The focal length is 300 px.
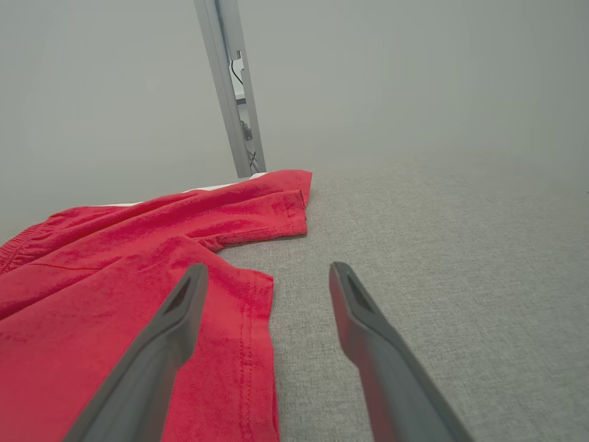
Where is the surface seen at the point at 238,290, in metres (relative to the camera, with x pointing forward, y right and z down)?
(0.200, -0.038, 0.047)

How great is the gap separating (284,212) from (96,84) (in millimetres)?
550

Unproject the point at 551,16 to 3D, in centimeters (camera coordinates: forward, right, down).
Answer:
(59.3, 46.4, -36.9)

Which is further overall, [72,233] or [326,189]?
[326,189]

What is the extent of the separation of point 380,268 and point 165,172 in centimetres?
59.6

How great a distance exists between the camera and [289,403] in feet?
0.489

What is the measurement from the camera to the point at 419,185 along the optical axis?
1.105 ft

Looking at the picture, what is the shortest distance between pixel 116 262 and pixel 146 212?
6.6cm

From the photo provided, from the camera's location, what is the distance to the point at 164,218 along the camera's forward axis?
0.268 metres

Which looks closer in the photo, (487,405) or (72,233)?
(487,405)

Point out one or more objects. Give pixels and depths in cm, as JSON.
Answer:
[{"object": "leg hem", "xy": [256, 344], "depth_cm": 16.9}]

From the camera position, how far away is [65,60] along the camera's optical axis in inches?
21.74

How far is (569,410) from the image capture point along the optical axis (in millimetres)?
134

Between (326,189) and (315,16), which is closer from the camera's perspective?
(326,189)

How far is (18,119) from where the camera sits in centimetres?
58.2

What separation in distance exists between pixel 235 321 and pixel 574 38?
2.672ft

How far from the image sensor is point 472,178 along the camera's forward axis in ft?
1.100

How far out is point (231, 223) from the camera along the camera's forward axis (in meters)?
0.274
